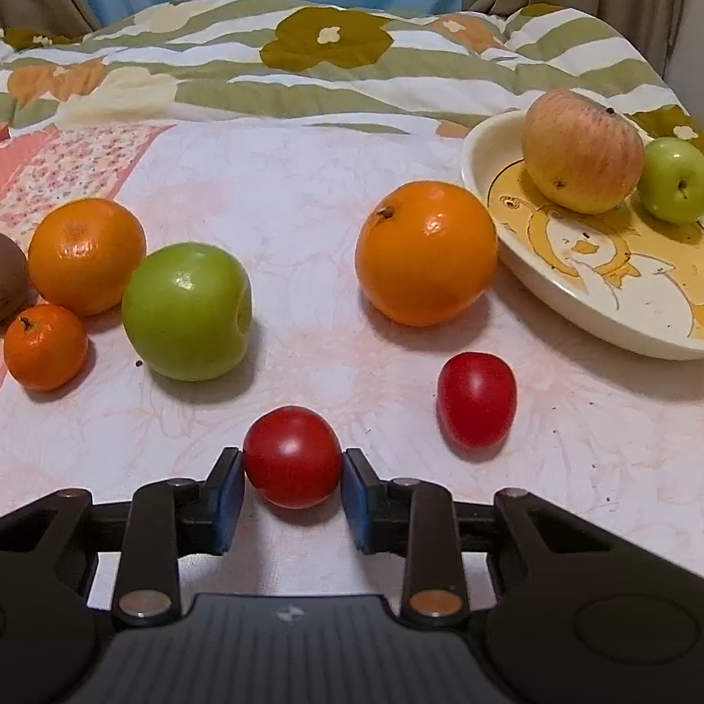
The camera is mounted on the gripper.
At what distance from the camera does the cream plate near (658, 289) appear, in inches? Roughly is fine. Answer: It's 8 in away.
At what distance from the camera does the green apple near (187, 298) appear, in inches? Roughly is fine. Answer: It's 7 in away.
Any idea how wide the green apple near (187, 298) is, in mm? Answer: Just about 50 mm.
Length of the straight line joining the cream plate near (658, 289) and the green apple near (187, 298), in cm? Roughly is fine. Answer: Somewhere around 23 cm.
